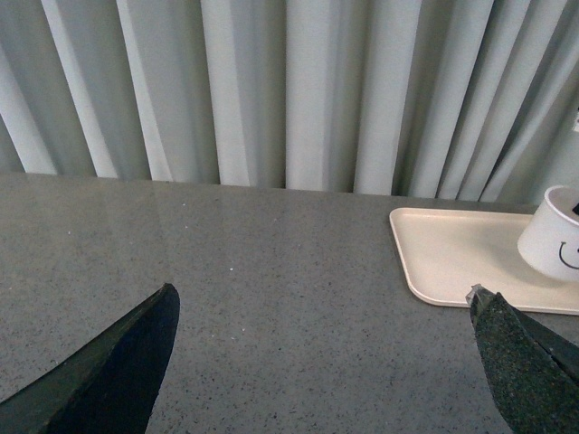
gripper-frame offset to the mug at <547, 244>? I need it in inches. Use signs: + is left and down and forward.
(-11.0, 5.9, 9.9)
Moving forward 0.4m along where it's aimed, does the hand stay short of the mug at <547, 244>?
No
